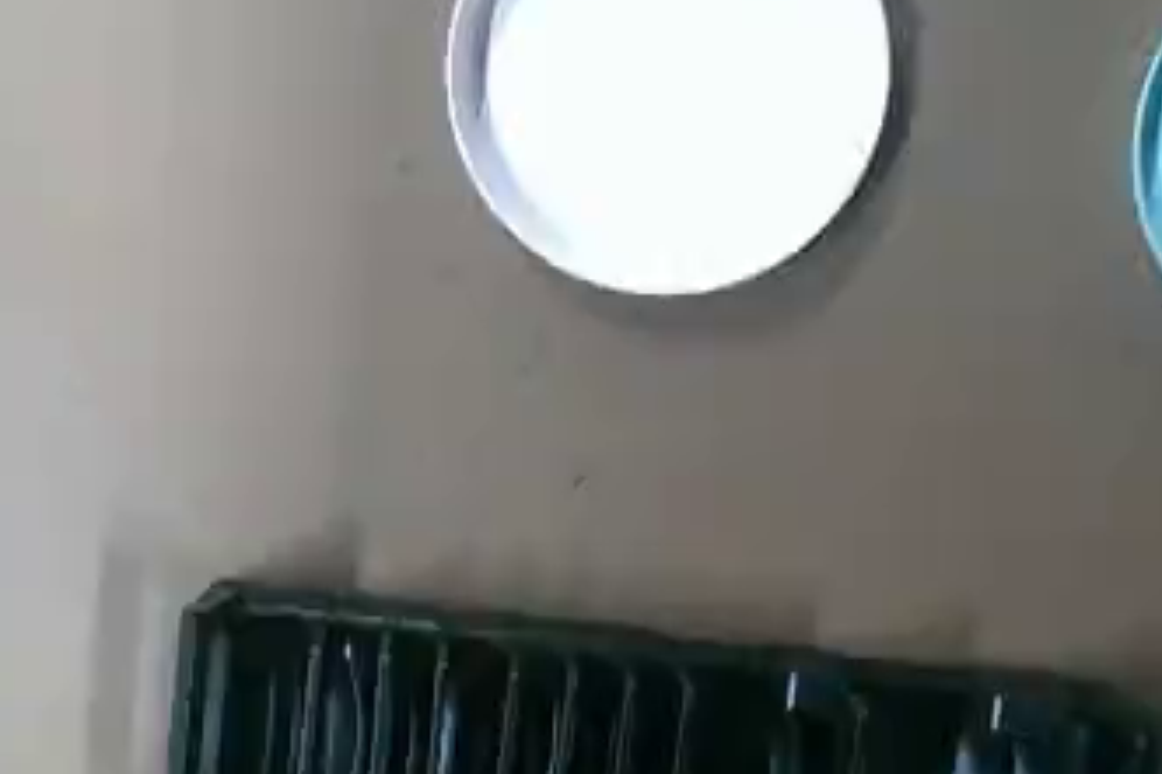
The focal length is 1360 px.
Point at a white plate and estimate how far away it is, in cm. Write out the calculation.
Position in the image: (670, 40)
Edge pixels: (449, 68), (890, 68)
Size in the image = 890 − 449 = 441 px
True size ≈ 18.6 cm
Distance from the camera = focal length × true size / size in the image = 1360 × 18.6 / 441 = 57.4 cm
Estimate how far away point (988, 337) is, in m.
0.59
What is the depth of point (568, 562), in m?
0.60
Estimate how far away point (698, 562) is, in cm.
60.2
